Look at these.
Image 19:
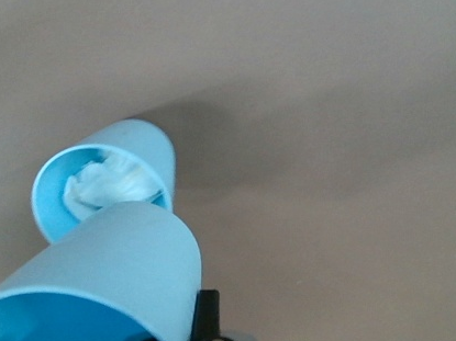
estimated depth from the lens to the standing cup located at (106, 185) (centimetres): 24.1
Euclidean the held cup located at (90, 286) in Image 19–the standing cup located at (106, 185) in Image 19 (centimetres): 12.9
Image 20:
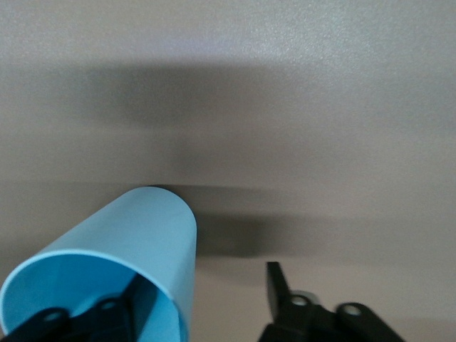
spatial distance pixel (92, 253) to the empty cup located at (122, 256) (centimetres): 1.1
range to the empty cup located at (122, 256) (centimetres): 10.9
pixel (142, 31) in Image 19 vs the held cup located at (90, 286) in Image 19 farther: pixel (142, 31) in Image 19
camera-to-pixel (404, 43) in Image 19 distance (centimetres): 27.3
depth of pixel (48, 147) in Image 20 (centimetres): 17.7
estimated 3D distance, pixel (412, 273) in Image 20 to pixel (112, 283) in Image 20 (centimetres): 20.8
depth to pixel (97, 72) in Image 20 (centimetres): 16.0
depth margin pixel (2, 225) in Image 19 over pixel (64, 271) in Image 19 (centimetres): 21.6
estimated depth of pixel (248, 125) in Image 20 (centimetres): 16.7
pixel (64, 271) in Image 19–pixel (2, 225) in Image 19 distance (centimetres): 25.5
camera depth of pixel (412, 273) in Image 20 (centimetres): 19.6
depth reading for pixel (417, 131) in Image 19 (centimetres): 29.6
